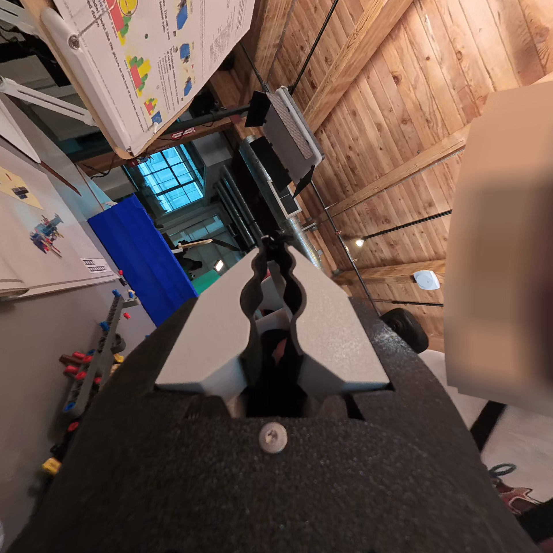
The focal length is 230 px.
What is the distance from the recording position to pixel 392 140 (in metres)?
2.652

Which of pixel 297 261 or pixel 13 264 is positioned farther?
pixel 13 264

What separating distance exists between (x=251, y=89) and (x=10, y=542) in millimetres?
5058

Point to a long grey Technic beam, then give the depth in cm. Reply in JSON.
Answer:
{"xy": [95, 353], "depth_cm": 18.1}

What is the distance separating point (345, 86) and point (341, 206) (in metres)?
1.374

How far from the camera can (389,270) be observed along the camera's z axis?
11.410 feet

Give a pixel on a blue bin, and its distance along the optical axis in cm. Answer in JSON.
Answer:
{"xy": [140, 254], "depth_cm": 48.6}

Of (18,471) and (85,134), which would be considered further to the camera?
(85,134)

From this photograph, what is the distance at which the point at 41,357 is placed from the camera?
16.5cm

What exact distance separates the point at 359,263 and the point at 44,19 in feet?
14.606

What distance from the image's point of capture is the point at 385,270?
3.566 m

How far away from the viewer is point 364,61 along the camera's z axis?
2.410 metres

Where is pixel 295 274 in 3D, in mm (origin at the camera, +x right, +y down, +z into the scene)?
(9, -1, 110)

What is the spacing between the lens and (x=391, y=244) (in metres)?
3.441

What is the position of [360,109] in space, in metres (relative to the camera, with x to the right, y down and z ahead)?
(1.008, -2.008, 2.796)

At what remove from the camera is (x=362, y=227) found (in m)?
3.769

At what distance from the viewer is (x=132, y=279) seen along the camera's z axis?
48.2 centimetres

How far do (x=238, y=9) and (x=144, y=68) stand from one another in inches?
11.14

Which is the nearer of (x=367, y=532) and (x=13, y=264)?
(x=367, y=532)
